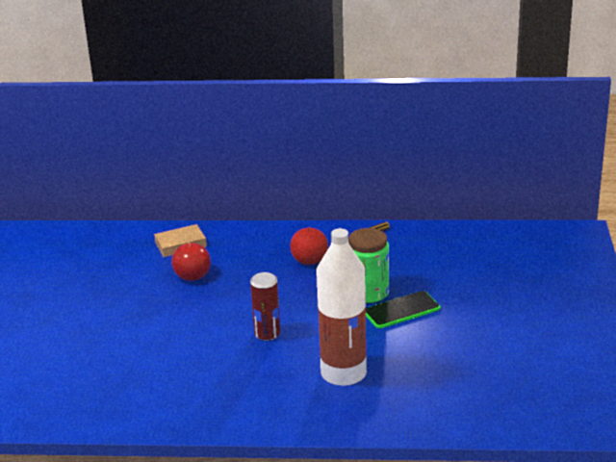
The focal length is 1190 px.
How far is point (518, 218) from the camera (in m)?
2.928
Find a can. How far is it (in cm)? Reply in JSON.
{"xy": [265, 306], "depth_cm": 233.5}
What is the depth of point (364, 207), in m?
2.939
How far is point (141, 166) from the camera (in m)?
2.921
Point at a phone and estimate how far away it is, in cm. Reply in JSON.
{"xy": [401, 309], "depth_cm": 244.3}
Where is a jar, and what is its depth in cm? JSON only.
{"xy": [372, 260], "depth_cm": 242.1}
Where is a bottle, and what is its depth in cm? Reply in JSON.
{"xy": [342, 313], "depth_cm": 216.5}
